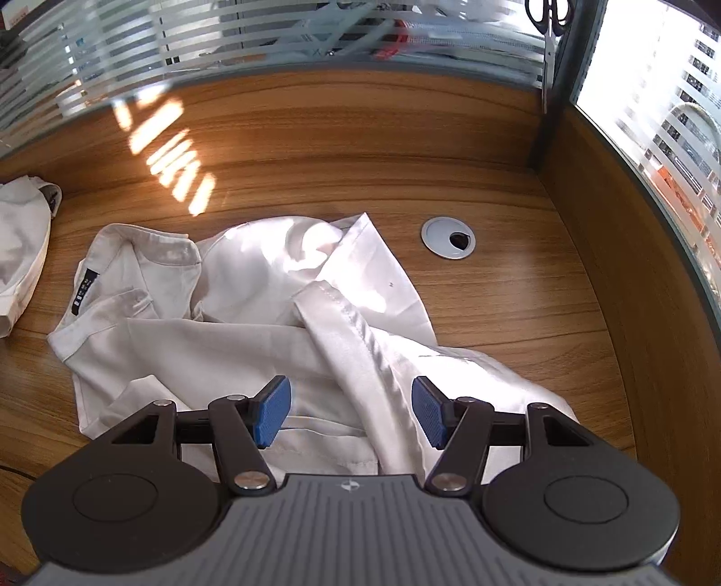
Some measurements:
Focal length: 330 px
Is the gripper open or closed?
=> It is open.
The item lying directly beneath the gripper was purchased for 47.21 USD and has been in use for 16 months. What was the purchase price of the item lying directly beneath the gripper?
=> 47.21 USD
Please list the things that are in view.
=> A gripper with blue-tipped fingers, crumpled white fabric, a wood-grain surface, a round silver-coloured grommet, a pair of scissors and striped transparent panels are in view.
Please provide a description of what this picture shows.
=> The picture shows a two-fingered robotic gripper above a crumpled white garment lying on a brown wood-grain surface, with sunlight falling across part of the scene.
depth of the spot at column 276, row 371
=> 23.6 centimetres
whether the spot at column 397, row 74 is farther from the viewer than the rumpled white collared shirt at column 252, row 315
=> Yes
